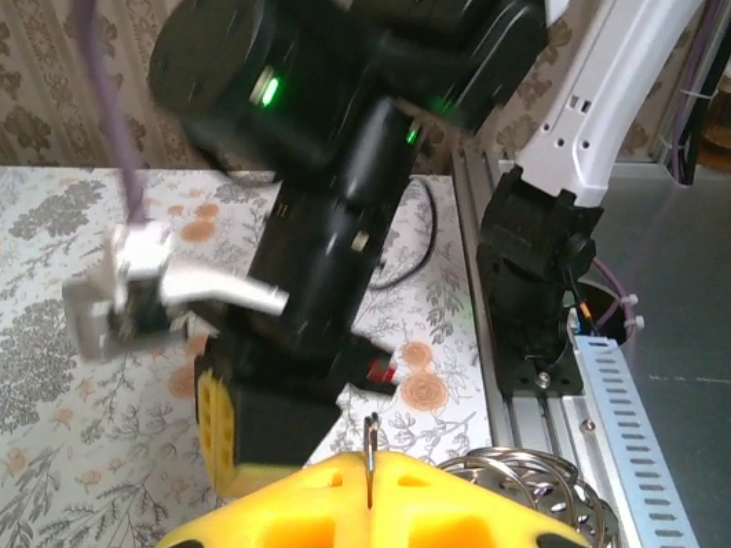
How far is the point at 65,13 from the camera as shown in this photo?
2.164ft

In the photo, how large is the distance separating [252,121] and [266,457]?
0.478ft

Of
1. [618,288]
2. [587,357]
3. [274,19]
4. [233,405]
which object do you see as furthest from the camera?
[618,288]

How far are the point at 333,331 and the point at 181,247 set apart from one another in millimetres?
432

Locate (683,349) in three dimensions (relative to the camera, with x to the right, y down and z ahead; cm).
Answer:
(29.6, 7.0, 49.7)

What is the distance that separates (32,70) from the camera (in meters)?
0.71

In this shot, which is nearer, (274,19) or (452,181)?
(274,19)

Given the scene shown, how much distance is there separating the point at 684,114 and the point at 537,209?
41.2cm

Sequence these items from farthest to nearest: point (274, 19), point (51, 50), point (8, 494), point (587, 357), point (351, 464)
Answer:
point (51, 50)
point (587, 357)
point (8, 494)
point (274, 19)
point (351, 464)

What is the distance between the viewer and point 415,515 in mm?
71

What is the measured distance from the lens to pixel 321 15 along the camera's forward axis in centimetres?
19.1

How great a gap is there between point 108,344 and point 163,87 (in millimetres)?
95

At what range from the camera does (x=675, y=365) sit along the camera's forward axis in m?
0.48

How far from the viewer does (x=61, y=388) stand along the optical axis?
1.504 feet

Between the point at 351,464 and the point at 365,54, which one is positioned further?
the point at 365,54

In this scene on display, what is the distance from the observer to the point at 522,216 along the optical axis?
0.42 m

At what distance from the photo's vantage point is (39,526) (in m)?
0.37

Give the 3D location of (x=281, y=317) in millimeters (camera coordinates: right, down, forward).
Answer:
(-35, 18, 226)

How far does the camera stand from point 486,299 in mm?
525

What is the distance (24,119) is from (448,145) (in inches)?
23.95

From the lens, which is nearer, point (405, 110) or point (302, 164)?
point (302, 164)

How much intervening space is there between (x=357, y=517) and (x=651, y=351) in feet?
1.66

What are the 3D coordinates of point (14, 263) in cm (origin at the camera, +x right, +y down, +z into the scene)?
(-38.7, -1.1, 58.2)
